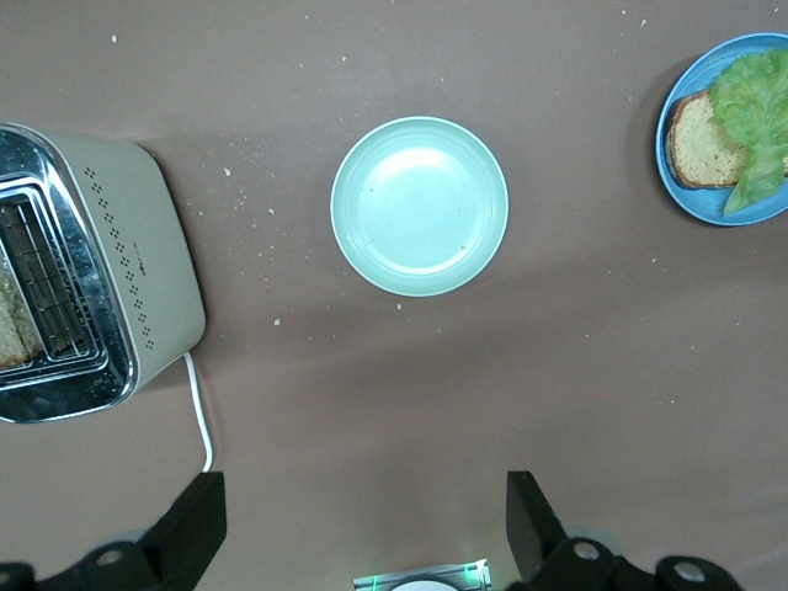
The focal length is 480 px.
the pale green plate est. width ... 201 mm
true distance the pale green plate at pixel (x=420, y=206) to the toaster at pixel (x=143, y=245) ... 292 mm
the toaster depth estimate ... 458 mm
